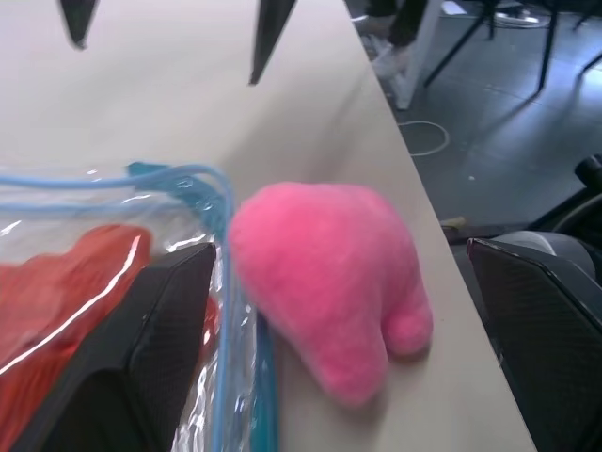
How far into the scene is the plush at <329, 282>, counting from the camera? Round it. The plush at <329, 282> sits about 12 cm away.
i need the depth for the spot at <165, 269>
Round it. Maybe 7 cm.
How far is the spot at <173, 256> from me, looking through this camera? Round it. Its depth is about 9 cm.
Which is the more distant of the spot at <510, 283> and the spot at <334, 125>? The spot at <334, 125> is the farther one.
